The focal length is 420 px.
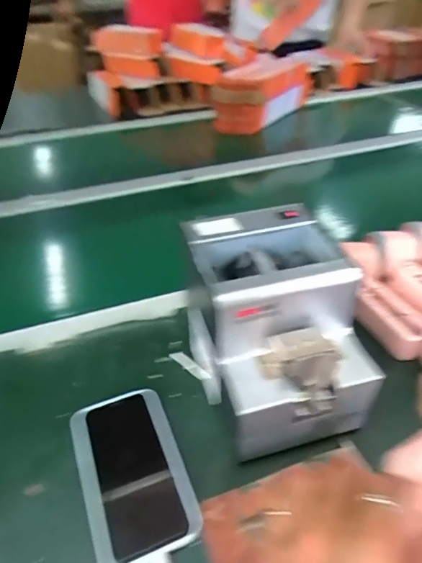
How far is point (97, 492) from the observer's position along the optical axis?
0.343 m

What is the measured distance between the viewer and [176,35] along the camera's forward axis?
113.2 cm

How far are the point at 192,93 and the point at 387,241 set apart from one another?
0.885 metres

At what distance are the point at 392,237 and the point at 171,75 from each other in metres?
0.824

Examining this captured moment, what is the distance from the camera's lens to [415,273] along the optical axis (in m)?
0.494

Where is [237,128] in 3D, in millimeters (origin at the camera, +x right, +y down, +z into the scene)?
(60, -349, 969)

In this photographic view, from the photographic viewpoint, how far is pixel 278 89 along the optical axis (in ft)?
3.338

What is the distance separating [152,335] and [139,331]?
16 millimetres

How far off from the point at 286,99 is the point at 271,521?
1022 millimetres

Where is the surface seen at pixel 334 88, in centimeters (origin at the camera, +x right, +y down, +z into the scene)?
(34.2, -53.3, 117.5)

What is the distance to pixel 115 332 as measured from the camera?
18.64 inches

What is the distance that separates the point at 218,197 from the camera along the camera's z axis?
2.748 ft

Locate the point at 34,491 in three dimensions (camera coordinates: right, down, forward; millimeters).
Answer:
(-149, 178, 359)

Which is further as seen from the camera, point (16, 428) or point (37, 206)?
point (37, 206)

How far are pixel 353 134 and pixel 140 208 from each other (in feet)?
2.634

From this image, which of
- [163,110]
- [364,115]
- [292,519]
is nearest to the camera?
[292,519]

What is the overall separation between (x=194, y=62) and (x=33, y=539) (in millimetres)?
1090

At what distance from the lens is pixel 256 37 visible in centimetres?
146.0

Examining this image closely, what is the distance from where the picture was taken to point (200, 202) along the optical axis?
31.94 inches

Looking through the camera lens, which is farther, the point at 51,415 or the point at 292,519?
the point at 51,415

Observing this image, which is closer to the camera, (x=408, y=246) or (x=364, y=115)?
(x=408, y=246)

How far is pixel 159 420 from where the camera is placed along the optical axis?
393 millimetres

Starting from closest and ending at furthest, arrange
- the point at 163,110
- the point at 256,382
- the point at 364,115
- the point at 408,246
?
the point at 256,382 → the point at 408,246 → the point at 163,110 → the point at 364,115
